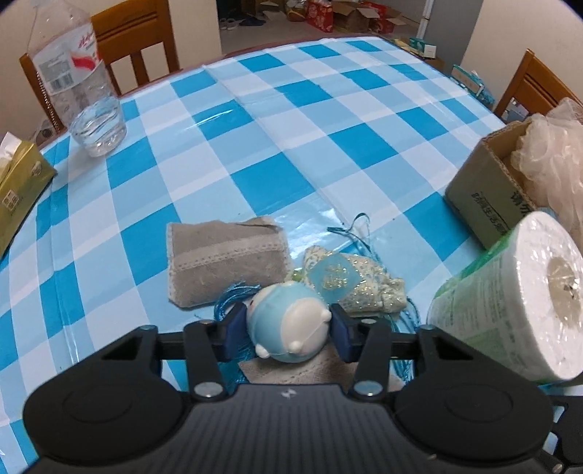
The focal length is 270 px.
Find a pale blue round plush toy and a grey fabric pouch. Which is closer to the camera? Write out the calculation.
Pale blue round plush toy: pixel (288, 316), depth ≈ 12.7 cm
Grey fabric pouch: pixel (211, 255), depth ≈ 17.8 cm
Comparison: 12.7 < 17.8
Closer to the camera: pale blue round plush toy
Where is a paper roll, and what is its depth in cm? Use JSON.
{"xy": [513, 305], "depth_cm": 9.3}
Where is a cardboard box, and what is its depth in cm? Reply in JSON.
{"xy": [351, 17], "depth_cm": 205.8}
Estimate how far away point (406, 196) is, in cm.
23.5
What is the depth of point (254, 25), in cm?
230.9
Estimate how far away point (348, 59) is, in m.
0.36
